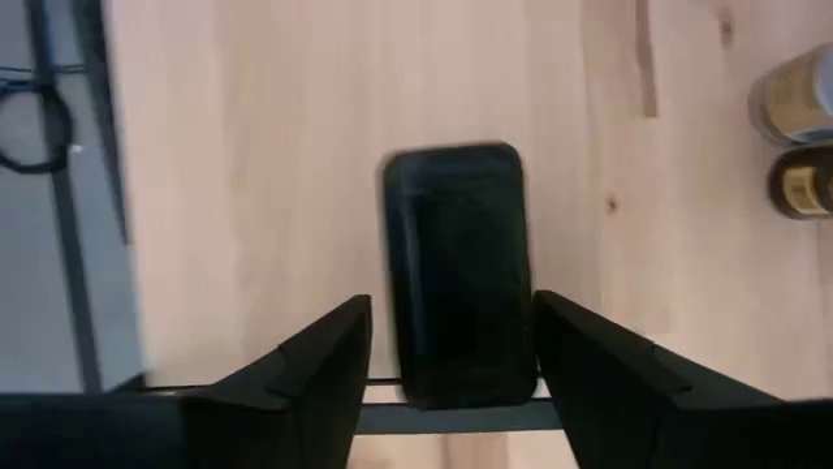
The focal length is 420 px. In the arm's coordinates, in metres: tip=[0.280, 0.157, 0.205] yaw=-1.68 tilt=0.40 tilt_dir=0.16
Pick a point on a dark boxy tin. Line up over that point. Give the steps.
Dark boxy tin: pixel (456, 235)
Where the gripper would land: (458, 311)
Offset right in the image ≈ 0.000 m
Offset up in the image ≈ 0.019 m
Image right, in the arm's axes = (cos(yaw), sin(yaw)) = (cos(-1.68), sin(-1.68)) = (-0.109, -0.994)
Image up, in the arm's axes = (-sin(yaw), cos(yaw)) = (0.994, -0.109)
Move = offset right × image right + offset up × image up = 0.000 × (-0.109, -0.994) + 0.019 × (0.994, -0.109) = (0.019, -0.002) m
Target = tip + move = (0.280, 0.157) + (0.019, -0.002) = (0.299, 0.155) m
Distance to move = √(0.019² + (-0.002)²) = 0.019 m
Lined up to begin with (within 0.02 m)? 0.019 < 0.02, so yes
